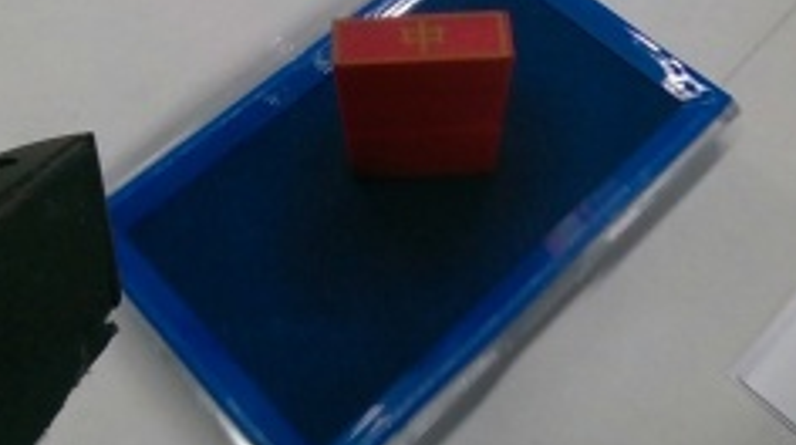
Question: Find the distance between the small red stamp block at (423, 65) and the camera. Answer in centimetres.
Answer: 13.1 centimetres

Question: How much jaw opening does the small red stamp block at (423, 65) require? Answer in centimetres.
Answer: 3.2 centimetres

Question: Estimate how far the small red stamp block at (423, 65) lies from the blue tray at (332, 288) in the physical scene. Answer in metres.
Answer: 0.053 metres

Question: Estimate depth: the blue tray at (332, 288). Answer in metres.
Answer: 0.157 metres

